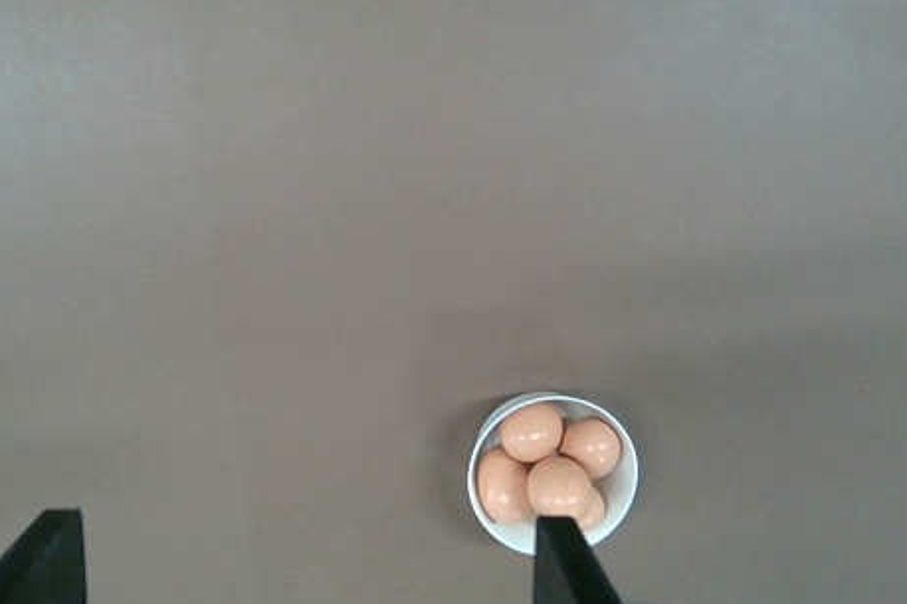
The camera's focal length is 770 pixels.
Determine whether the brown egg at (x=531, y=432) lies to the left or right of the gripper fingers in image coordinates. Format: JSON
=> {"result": "right"}
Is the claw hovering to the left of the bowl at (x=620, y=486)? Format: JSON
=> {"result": true}
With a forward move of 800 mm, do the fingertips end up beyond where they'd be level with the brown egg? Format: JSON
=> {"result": true}
